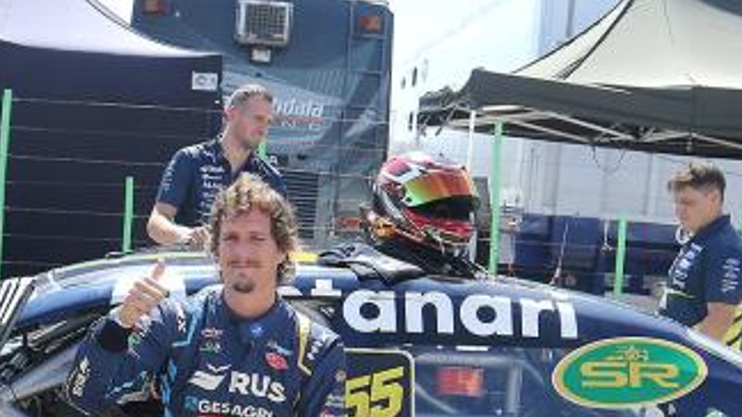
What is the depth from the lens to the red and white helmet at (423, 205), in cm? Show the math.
Edge pixels: (368, 206), (479, 206)
Actual span parallel to the image plane: about 29.5 cm
Apparent span = 479 - 368 = 111 px
Focal length: about 1560 px
Distance from the camera = focal length * actual span / apparent span = 1560 * 29.5 / 111 = 414.6 cm
